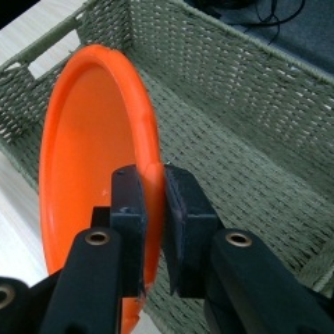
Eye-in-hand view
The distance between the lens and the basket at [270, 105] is 36.8 centimetres.
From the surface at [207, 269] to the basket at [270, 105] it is 32.6 centimetres.
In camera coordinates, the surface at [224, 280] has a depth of 6.4 centimetres.
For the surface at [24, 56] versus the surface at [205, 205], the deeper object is the surface at [24, 56].
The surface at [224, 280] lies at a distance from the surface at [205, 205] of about 2.1 centimetres.
